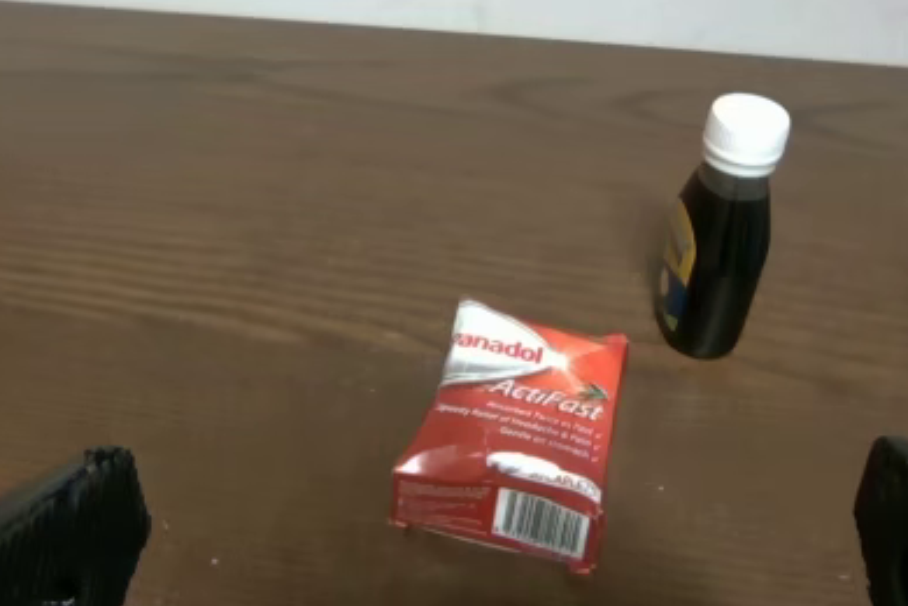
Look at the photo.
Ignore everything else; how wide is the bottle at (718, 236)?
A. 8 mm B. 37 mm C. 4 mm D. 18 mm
B

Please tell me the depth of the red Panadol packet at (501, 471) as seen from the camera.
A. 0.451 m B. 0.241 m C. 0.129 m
B

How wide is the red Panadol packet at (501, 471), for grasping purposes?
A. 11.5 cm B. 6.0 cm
B

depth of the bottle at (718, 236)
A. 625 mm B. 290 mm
B

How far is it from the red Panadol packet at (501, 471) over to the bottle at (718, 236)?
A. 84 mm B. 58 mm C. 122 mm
C

